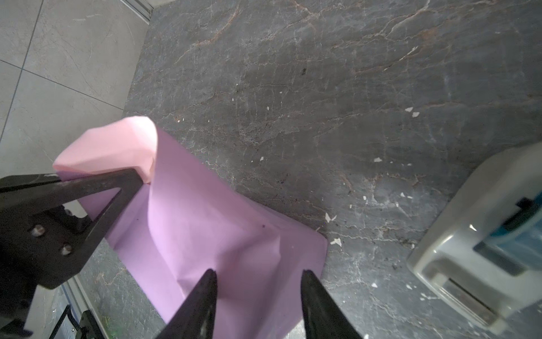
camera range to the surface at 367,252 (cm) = 18.6
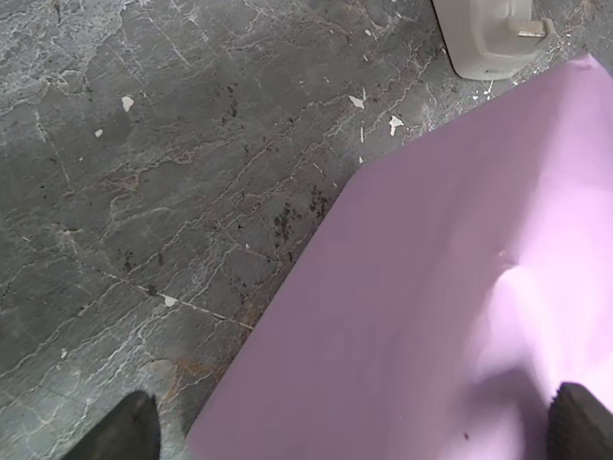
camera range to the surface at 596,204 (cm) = 10.9
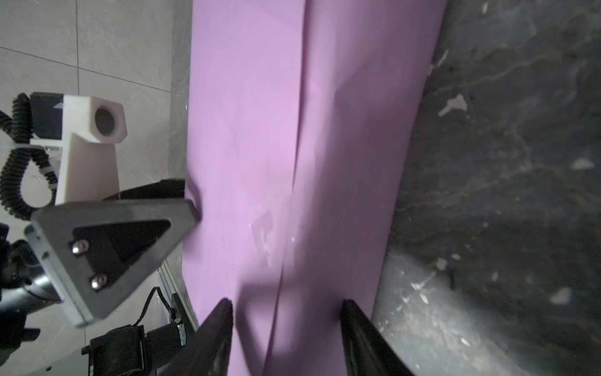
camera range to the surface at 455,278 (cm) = 10.1
